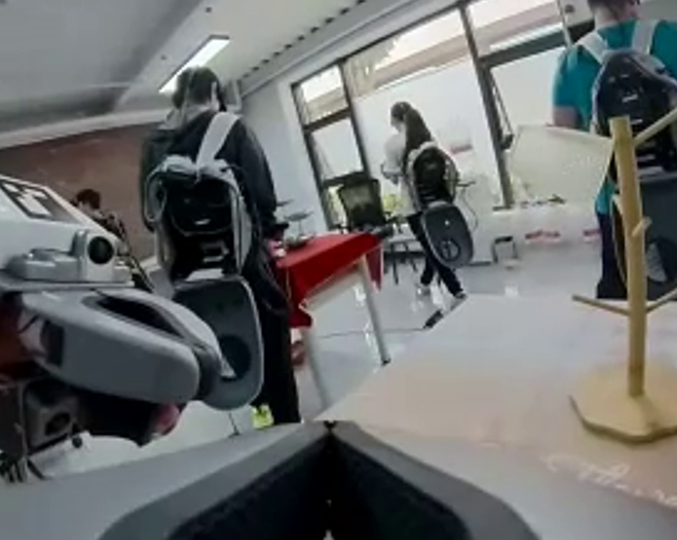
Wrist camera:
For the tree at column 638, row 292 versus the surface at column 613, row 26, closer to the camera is the tree at column 638, row 292.
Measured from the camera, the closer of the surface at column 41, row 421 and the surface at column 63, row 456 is the surface at column 41, row 421.
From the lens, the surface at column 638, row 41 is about 96 centimetres away.
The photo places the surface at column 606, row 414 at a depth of 38 centimetres.
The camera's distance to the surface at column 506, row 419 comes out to 45 centimetres.
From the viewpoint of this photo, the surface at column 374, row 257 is 213 centimetres away.
